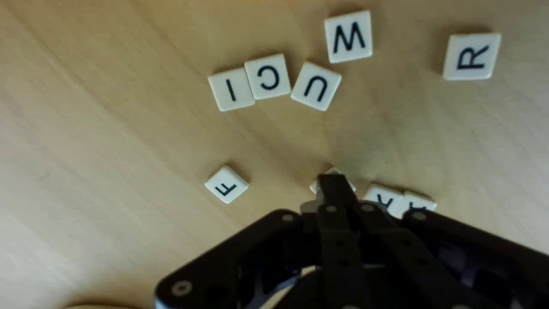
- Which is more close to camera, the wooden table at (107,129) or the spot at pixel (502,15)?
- The spot at pixel (502,15)
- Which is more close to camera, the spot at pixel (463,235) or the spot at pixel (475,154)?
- The spot at pixel (463,235)
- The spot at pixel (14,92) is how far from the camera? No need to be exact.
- 17cm
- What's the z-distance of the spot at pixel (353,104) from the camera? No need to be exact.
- 15cm
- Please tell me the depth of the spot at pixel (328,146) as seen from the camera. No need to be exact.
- 16cm
